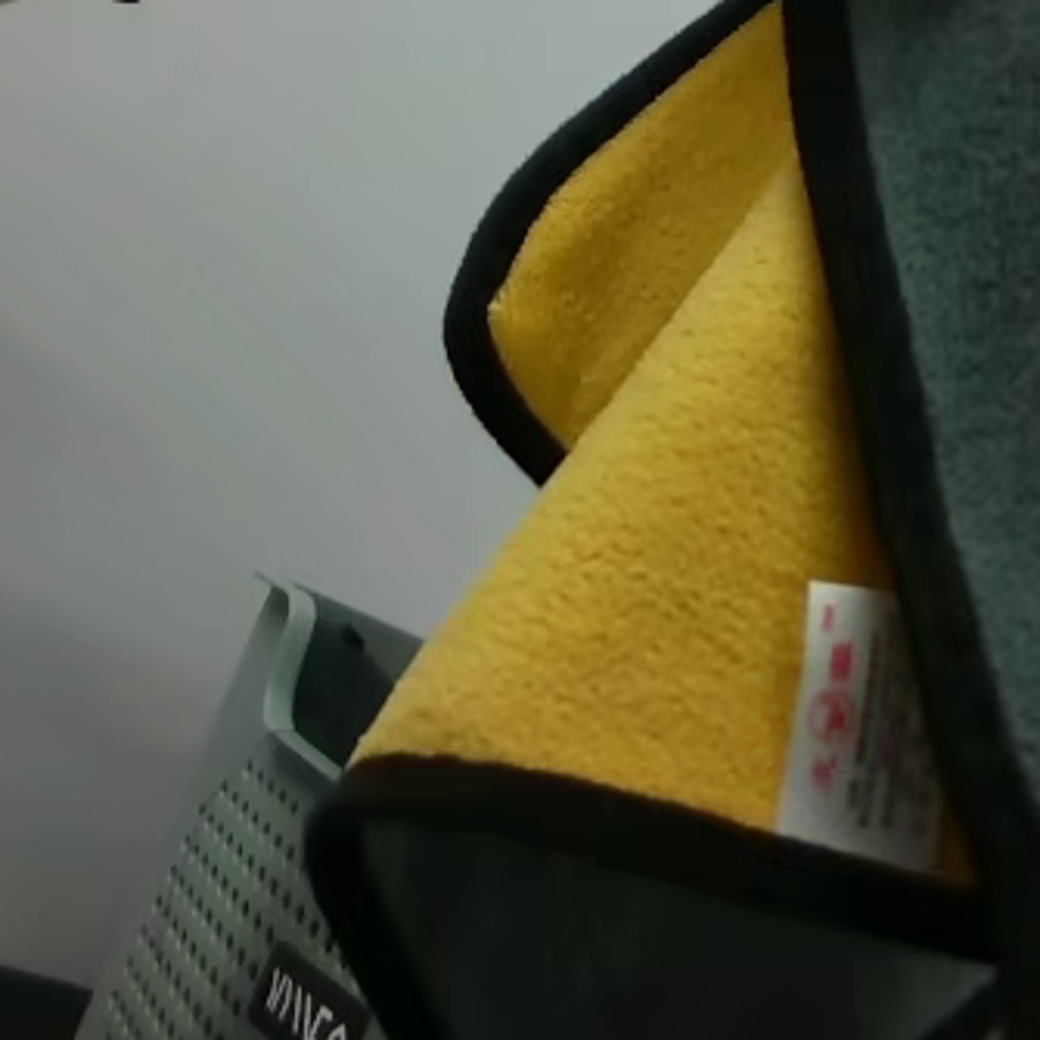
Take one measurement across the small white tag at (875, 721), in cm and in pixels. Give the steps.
Actual size ~ 2.7 cm
Opposite edges: (856, 854), (893, 596)
Size in the image = sqrt((893 - 856)**2 + (854 - 596)**2) = 261 px
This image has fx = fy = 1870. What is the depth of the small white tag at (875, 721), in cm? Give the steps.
Distance from the camera = focal length * actual size / size in the image = 1870 * 2.7 / 261 = 19.3 cm
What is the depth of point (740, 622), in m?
0.20
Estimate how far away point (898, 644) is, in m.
0.20
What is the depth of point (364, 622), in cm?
62.6
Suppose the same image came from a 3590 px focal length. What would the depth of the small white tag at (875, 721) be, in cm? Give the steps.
Distance from the camera = focal length * actual size / size in the image = 3590 * 2.7 / 261 = 37.1 cm
